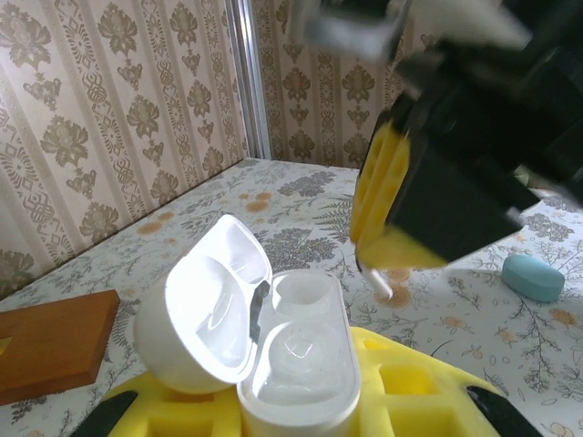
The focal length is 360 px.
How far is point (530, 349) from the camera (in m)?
0.318
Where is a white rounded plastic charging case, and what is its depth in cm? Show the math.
Pixel: (296, 365)
Endpoints: (162, 278), (359, 395)
Apparent span = sqrt((359 - 162)^2 + (395 - 278)^2) = 229 px
Real span ≈ 3.7 cm
Depth = focal length * real span / apparent span = 360 * 3.7 / 229 = 5.8 cm
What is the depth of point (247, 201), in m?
0.645
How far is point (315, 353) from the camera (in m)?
0.067
